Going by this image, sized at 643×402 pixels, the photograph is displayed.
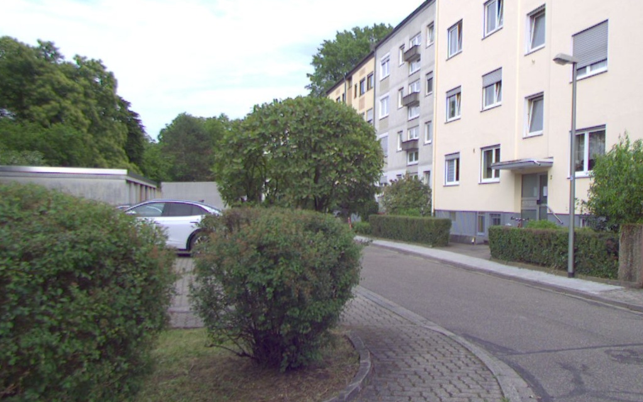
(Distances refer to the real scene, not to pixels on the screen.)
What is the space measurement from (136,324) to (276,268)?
4.04 meters

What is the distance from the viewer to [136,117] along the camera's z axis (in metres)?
63.1

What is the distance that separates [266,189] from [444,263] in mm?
10224

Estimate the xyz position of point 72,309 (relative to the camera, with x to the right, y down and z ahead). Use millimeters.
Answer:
(-3548, 1493, 9219)

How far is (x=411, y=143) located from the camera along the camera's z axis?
37.6 meters

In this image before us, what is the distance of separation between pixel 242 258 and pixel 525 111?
18.5 metres

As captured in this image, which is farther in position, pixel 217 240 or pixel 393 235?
pixel 393 235

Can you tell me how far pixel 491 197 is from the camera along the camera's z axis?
23.4m

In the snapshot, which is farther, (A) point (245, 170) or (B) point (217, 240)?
(A) point (245, 170)

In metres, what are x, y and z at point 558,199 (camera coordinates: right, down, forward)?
(7.33, -0.03, 18.77)

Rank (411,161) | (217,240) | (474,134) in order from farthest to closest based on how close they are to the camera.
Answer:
(411,161) > (474,134) > (217,240)

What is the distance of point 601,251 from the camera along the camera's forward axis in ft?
39.5

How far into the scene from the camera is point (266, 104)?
6.85 metres

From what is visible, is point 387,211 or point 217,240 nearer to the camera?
point 217,240

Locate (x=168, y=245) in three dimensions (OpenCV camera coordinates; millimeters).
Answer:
(-824, 234, 3452)

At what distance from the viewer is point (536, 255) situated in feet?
47.7

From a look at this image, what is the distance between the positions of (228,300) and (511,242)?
12.2 m

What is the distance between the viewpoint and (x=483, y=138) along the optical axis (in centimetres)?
2407

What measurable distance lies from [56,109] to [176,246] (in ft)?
159

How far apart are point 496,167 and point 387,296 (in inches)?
488

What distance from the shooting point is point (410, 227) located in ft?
76.3

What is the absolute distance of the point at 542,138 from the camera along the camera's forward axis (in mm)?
19906

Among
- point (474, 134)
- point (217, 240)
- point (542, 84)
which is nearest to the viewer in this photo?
point (217, 240)
